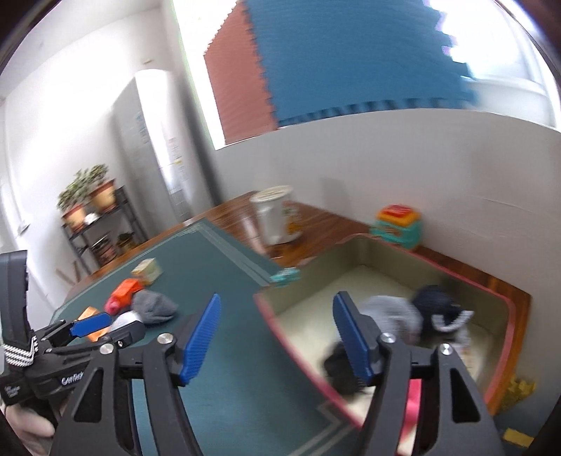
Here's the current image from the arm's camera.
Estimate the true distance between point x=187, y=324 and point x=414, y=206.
0.354 metres.
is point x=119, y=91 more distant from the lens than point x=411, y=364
Yes.
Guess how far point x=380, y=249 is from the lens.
0.272 metres.
